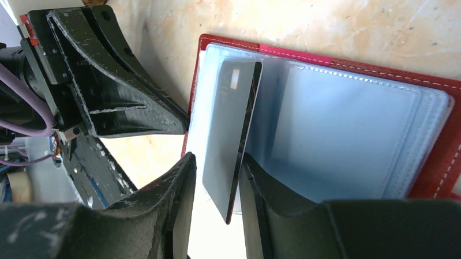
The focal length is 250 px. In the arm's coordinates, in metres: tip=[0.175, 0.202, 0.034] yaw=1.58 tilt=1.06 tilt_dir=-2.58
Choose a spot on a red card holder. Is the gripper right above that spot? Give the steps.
Red card holder: pixel (446, 162)
Where the gripper would land: (218, 156)
Offset right in the image ≈ 0.102 m
Offset up in the image ≈ 0.007 m (measured parallel to the ground, though from here the point appears below the landing spot)
Image right, in the arm's axes = (cos(yaw), sin(yaw)) = (cos(1.58), sin(1.58)) = (-0.009, 1.000)
Image up, in the arm's axes = (-sin(yaw), cos(yaw)) = (-1.000, -0.009)
Move = offset right × image right + offset up × image up = 0.102 × (-0.009, 1.000) + 0.007 × (-1.000, -0.009) = (-0.008, 0.102) m
New position = tip + move = (0.175, 0.202) + (-0.008, 0.102) = (0.167, 0.304) m
Length of the move = √((-0.008)² + 0.102²) = 0.102 m
Lined up (within 0.02 m)? 0.102 ≥ 0.02, so no
